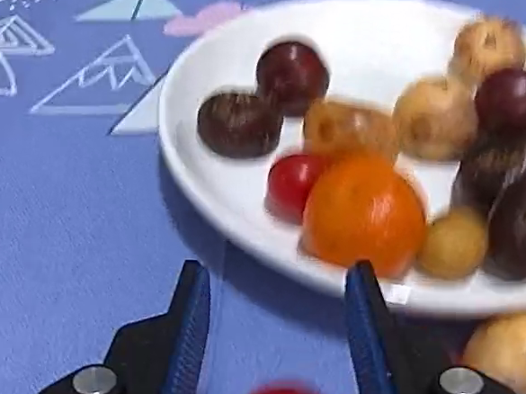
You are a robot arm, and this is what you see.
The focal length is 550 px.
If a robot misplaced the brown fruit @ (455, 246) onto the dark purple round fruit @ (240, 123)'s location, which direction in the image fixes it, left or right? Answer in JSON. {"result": "right"}
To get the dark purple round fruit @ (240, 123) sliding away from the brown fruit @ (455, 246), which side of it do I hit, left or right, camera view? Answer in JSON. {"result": "right"}
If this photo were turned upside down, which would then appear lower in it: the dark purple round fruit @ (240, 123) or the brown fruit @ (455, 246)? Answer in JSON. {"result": "the dark purple round fruit"}
